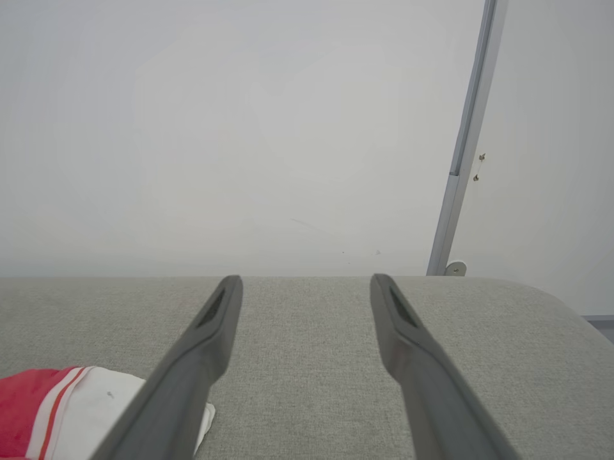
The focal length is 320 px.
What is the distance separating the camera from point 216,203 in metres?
0.527

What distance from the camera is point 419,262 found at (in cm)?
61.0

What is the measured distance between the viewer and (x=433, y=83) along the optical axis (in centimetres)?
45.6

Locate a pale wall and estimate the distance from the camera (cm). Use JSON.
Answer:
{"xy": [146, 128], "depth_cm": 46.1}

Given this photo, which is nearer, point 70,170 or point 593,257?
point 70,170

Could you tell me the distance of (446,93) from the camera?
46.3cm

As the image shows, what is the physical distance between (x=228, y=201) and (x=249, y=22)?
26.1cm

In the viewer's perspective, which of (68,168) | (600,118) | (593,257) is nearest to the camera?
(68,168)

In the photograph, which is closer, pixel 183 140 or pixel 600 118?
pixel 183 140

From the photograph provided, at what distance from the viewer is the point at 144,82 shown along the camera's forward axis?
1.414 feet

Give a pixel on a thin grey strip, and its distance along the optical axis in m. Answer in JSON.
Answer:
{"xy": [469, 128], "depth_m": 0.541}

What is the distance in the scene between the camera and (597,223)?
2.129ft

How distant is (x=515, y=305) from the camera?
0.397 metres

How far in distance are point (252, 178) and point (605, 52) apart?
1.991 ft

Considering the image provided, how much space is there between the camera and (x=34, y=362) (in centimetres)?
28.2

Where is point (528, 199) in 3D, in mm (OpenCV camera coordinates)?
(426, -60, 617)

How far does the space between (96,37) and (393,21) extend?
39.2 cm

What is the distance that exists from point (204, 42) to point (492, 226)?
0.607 m

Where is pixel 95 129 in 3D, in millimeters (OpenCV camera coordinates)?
(-313, -149, 454)
